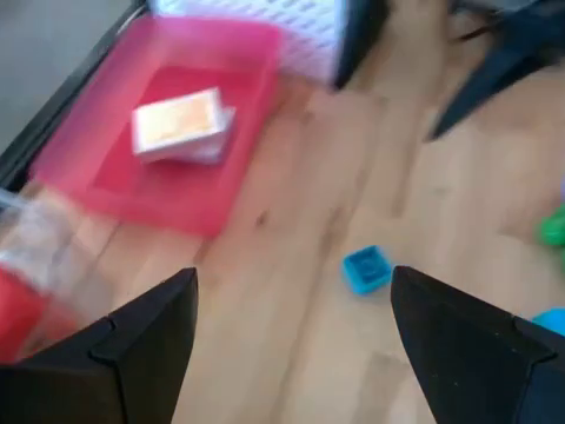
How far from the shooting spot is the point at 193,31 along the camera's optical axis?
45.6cm

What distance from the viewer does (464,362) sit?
0.250 feet

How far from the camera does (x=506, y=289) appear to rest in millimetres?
332

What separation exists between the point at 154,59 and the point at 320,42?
22.3 centimetres

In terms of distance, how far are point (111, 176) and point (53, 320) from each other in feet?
0.59

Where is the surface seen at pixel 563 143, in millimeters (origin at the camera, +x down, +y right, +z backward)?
(-71, 289, -407)

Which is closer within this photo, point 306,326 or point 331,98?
point 306,326

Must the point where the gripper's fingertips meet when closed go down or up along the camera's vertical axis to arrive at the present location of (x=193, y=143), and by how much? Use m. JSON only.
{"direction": "up", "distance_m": 0.091}

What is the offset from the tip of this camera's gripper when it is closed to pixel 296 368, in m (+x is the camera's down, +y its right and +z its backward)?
(0.106, 0.006, -0.198)

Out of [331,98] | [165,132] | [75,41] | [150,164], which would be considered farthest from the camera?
[75,41]

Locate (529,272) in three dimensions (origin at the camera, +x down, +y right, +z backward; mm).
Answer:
(53, 213, -339)

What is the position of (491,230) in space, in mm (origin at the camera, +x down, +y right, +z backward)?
(17, 193, -361)

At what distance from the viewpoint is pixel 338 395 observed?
0.974 ft

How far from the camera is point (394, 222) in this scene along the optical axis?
0.37 m

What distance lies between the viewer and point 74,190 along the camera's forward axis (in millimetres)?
336

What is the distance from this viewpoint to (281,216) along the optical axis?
14.96 inches

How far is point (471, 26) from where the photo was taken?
508 millimetres

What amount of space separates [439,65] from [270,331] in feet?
1.24

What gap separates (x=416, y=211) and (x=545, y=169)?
14.1 centimetres

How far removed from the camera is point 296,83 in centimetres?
47.4

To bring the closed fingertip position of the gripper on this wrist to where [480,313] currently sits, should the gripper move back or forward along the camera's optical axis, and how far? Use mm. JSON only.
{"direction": "back", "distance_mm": 32}

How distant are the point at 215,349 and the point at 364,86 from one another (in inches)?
13.43

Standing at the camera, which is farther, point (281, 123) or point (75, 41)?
point (75, 41)

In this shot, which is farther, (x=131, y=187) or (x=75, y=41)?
(x=75, y=41)

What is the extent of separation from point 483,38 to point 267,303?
1.419ft

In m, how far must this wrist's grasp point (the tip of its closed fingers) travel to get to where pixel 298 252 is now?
0.25

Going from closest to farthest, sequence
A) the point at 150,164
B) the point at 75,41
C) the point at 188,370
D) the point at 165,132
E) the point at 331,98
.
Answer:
1. the point at 188,370
2. the point at 165,132
3. the point at 150,164
4. the point at 331,98
5. the point at 75,41
